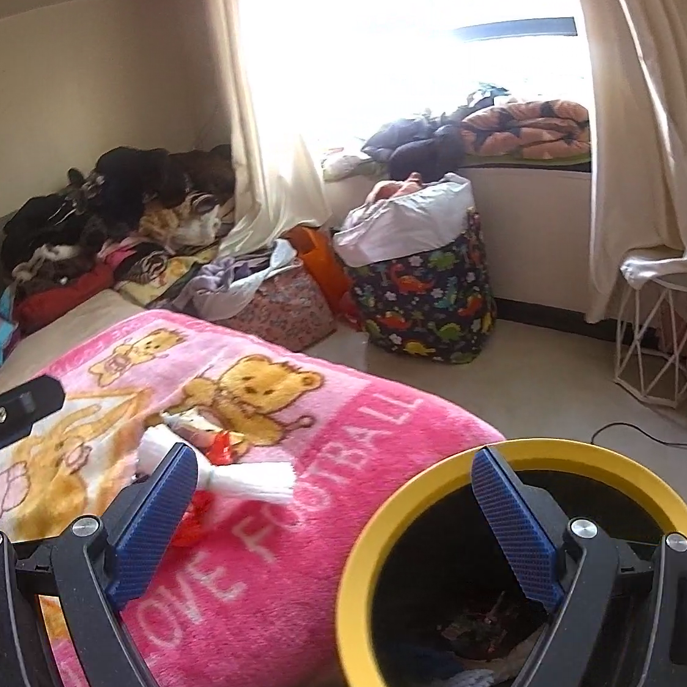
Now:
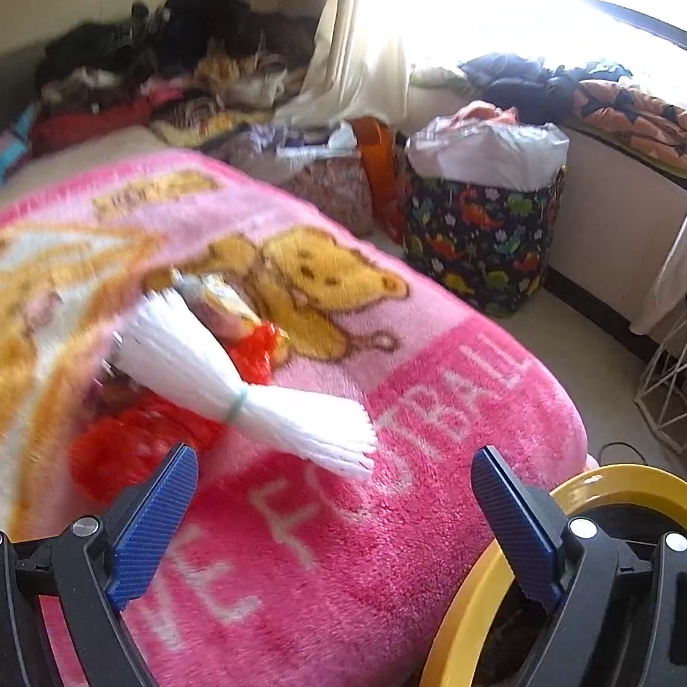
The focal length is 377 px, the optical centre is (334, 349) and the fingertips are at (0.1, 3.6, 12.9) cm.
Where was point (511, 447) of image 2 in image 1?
[401, 462]
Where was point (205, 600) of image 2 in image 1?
[212, 590]
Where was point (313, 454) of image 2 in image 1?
[261, 496]
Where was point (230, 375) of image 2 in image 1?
[204, 463]
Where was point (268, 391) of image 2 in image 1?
[228, 467]
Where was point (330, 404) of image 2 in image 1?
[269, 466]
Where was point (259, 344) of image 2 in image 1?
[220, 443]
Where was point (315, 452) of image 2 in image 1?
[261, 495]
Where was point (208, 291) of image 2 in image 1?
[184, 421]
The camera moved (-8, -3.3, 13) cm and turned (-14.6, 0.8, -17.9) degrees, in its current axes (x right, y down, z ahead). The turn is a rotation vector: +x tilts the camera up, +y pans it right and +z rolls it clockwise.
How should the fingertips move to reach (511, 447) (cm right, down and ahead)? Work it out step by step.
Match in image 1: (401, 462)
Lens distortion: too large to triangulate
Estimated depth ≈ 22.0 cm
Right of the camera ≈ 11.5 cm
Down from the camera ≈ 6.4 cm
From the fingertips = (right, down, depth) - fingertips = (11.5, 6.4, 22.0) - (0.1, 3.6, 12.9) = (11.4, 2.8, 9.1) cm
Is that point where the fingertips would close? no
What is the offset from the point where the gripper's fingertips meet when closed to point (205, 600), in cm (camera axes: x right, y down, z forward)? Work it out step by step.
Match in image 1: (212, 590)
Lens distortion: large, but it mostly cancels out here
Without the rotation = (212, 590) rotated by (14.6, -0.8, 17.9) degrees = (171, 431)
Disparity in y = 431 - 600 = -169 px
Pixels from centre = 431 - 349 = 82 px
Depth = (focal length × move down - pixels from centre × move ahead) / disparity = (377 × (-3.3) - 82 × 13) / (-169) = (-1244.1 - 1066) / (-169) = -2310.1 / (-169) = 13.7 cm
Right of the camera ≈ -6.0 cm
Down from the camera ≈ 11.5 cm
From the fingertips = (right, down, depth) - fingertips = (-6.0, 11.5, 13.7) - (0.1, 3.6, 12.9) = (-6.1, 7.9, 0.8) cm
Is that point where the fingertips would close? no
